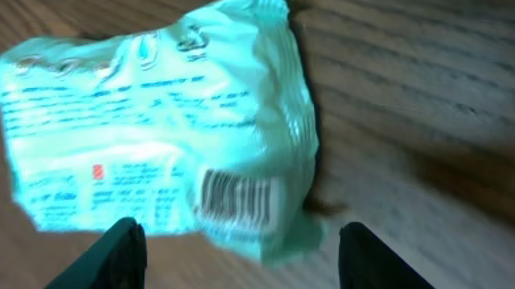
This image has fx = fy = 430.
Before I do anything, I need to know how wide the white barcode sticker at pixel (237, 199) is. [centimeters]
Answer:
1.6 centimeters
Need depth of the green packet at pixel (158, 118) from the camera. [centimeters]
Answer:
12.8 centimeters
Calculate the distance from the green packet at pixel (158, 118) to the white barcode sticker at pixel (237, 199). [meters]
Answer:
0.034 meters
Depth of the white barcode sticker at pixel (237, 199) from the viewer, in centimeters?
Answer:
11.9 centimeters
